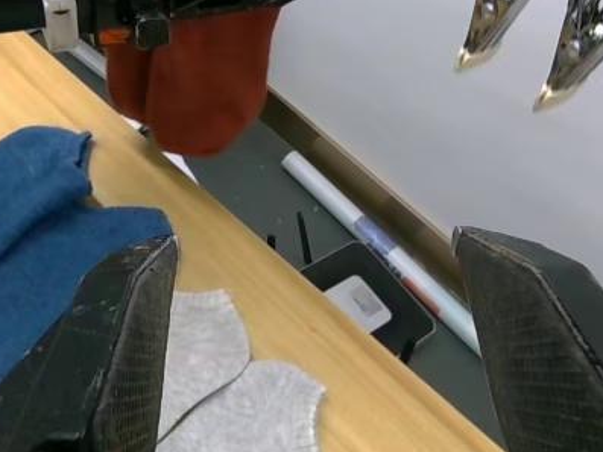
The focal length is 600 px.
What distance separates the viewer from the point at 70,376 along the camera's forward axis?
0.213 ft

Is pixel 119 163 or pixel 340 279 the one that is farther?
pixel 340 279

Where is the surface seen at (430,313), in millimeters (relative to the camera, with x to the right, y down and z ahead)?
(249, 168, 1183)

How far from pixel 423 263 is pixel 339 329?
880 millimetres

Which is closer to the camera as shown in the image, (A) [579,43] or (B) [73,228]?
(A) [579,43]

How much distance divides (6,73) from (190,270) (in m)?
0.258

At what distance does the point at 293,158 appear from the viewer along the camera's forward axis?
1.310m

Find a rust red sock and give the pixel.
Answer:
(199, 76)

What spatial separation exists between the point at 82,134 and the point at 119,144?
0.102 feet

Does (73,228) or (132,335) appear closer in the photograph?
(132,335)

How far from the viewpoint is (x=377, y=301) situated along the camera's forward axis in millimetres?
1117

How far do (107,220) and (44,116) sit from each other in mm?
131

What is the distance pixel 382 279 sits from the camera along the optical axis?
1148mm

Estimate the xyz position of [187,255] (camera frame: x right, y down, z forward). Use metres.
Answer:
(-0.080, 0.021, 0.417)

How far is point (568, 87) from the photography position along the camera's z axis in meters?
0.287

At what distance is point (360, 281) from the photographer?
3.732ft

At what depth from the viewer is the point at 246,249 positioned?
17.00 inches

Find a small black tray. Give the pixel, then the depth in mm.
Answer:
[368,296], 1119 mm

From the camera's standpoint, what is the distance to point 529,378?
8.2cm
